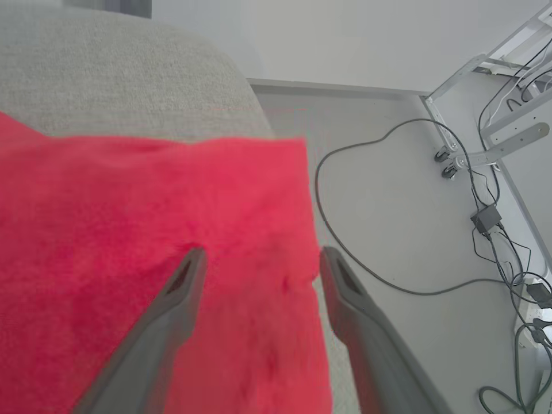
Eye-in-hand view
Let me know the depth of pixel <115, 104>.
roughly 19.0 cm
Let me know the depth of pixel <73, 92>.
roughly 19.0 cm
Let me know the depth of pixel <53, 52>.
roughly 18.8 cm
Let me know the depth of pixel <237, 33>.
roughly 53.6 cm
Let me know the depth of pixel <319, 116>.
roughly 76.4 cm
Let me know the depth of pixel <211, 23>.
roughly 50.0 cm
